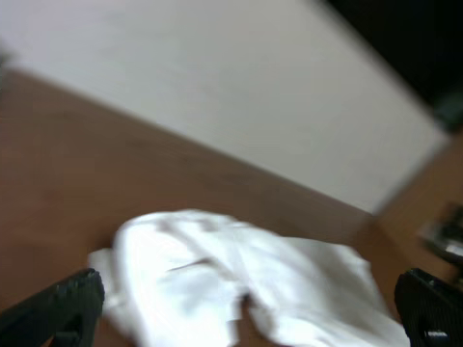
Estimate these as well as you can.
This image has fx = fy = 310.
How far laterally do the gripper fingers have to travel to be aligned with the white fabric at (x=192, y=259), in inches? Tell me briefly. Looks like 2.5 inches left.
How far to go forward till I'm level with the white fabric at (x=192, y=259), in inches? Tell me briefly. About 7.5 inches along the axis.
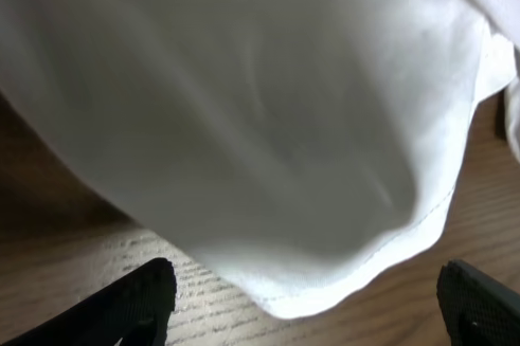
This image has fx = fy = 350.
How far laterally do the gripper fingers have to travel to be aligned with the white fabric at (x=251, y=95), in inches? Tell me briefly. Looks like 0.7 inches left.
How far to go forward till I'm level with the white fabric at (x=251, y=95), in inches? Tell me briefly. About 1.4 inches along the axis.
